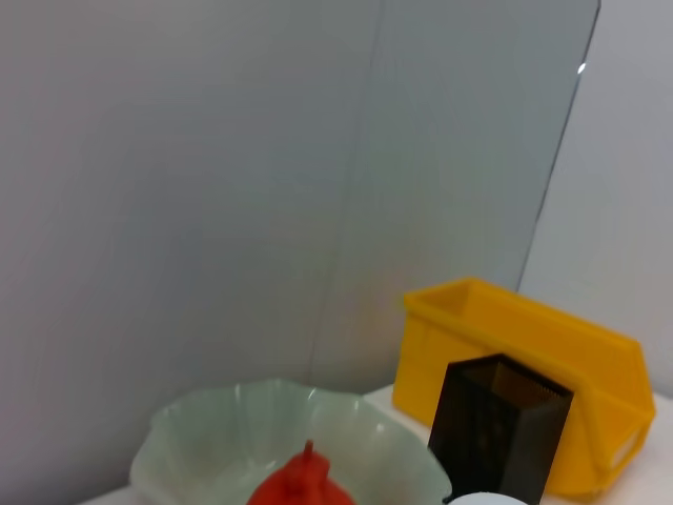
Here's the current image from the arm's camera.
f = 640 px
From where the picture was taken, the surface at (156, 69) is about 0.421 meters away.
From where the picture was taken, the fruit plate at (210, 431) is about 0.485 meters away.
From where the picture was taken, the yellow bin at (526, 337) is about 0.665 meters away.
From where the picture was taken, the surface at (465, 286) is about 0.694 meters away.
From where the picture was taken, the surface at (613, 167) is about 0.832 meters away.
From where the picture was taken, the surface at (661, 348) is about 0.823 meters away.
